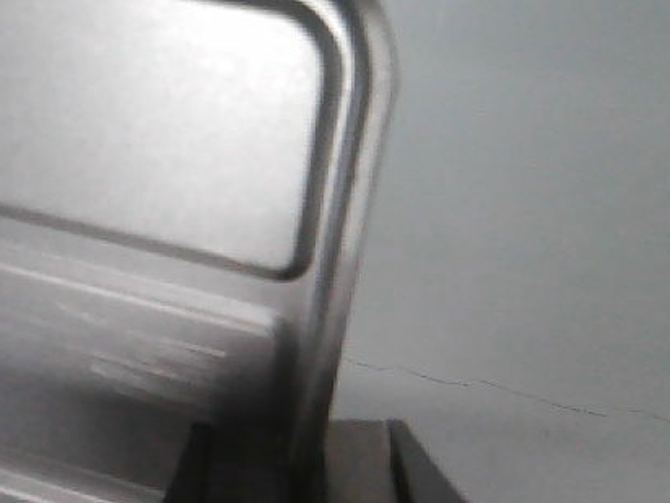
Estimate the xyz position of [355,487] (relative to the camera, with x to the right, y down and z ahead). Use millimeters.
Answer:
(2, 29, 98)

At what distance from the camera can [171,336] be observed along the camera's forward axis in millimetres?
118

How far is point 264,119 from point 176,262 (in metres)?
0.025

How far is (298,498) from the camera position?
0.336 ft

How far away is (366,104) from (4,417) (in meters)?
0.078

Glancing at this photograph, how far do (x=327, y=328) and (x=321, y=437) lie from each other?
0.050 ft

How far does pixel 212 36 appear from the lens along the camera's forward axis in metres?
0.108

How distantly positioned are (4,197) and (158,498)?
54 mm

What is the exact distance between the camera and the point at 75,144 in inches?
4.52

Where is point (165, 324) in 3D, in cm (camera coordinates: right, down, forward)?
(-2.5, 1.1, 11.8)

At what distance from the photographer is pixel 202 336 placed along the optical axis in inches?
4.62

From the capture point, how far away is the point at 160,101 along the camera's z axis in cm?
11.2

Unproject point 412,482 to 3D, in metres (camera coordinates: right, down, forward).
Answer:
(0.009, 0.028, 0.096)

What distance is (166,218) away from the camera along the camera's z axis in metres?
0.115

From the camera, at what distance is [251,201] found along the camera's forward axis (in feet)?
0.371

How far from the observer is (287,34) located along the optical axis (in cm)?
10.6

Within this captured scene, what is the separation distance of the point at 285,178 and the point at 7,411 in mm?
61
